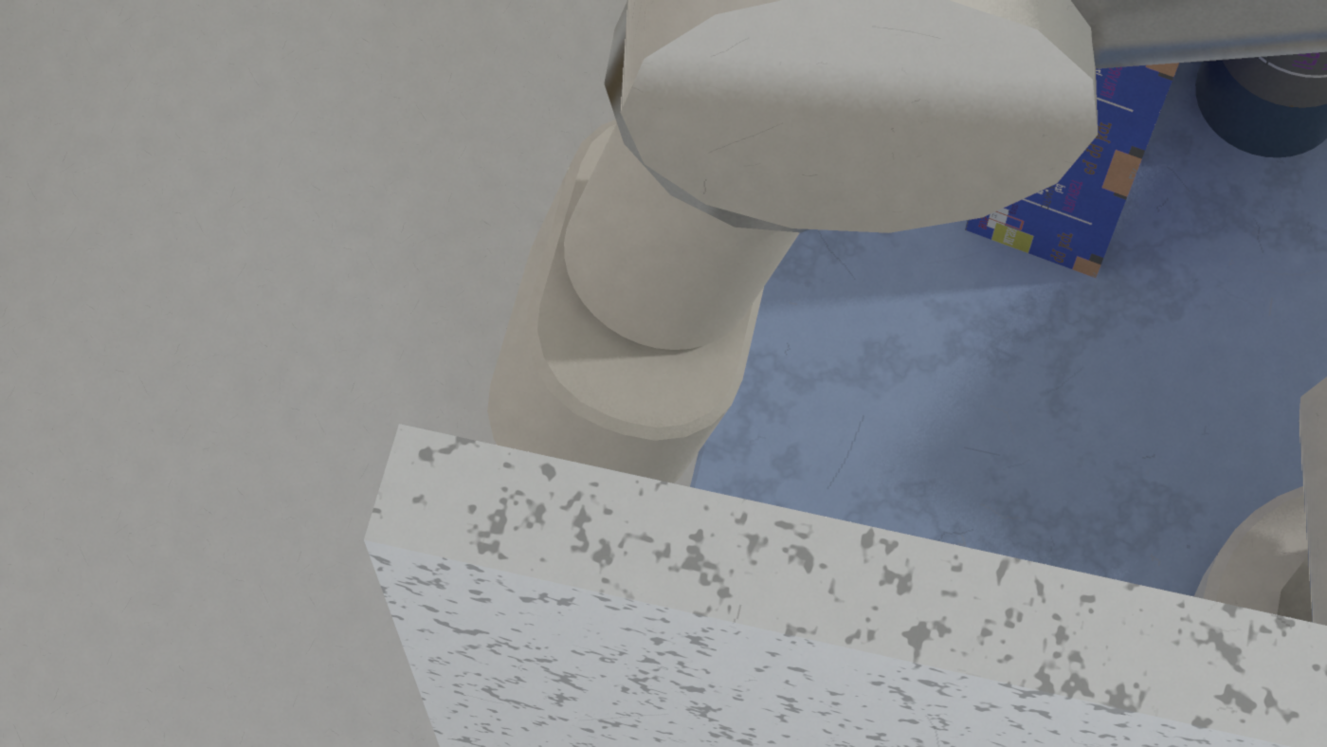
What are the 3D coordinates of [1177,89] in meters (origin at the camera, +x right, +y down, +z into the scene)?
(0.211, -0.116, 0.933)

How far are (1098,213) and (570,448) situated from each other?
13.47 inches

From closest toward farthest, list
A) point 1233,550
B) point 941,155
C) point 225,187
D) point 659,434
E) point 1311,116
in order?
point 941,155, point 659,434, point 1233,550, point 1311,116, point 225,187

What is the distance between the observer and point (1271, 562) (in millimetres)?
814

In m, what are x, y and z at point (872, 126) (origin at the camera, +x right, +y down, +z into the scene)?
(0.041, -0.048, 0.441)

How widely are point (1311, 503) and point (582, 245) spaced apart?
0.286 meters

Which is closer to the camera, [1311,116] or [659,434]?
[659,434]

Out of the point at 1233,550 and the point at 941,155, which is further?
the point at 1233,550

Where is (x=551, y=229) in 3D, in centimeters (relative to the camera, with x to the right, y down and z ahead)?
(-2.9, -3.7, 58.6)

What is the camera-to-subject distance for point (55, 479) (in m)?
1.829

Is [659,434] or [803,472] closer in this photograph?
[659,434]

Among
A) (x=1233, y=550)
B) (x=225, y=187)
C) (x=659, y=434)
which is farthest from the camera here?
(x=225, y=187)

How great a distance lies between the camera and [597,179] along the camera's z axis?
1.805 feet

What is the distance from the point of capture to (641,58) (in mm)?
426

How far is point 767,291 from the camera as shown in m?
0.897

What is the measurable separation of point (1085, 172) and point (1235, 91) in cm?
10.0

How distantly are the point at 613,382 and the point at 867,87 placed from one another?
159 mm

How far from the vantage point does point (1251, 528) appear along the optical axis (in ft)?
2.688

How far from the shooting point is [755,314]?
23.30 inches

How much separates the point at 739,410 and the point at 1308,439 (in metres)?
0.230

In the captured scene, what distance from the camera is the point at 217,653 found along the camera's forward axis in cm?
177.0

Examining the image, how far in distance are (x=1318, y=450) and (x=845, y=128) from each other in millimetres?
337

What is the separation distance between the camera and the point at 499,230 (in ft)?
6.294
